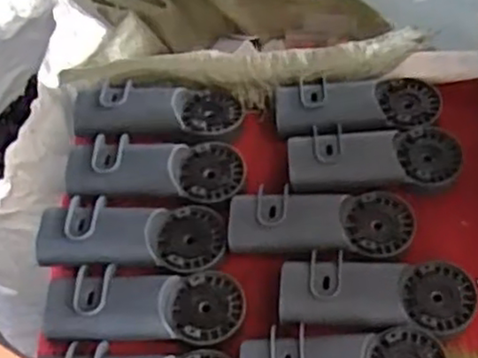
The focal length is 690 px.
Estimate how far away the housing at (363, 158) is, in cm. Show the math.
Endpoints: (286, 159), (462, 157)
Real size ≈ 16.7 cm
Size in the image = √((462 - 286)² + (159 - 157)²) = 176 px
Distance = focal length × real size / size in the image = 690 × 16.7 / 176 = 65.5 cm
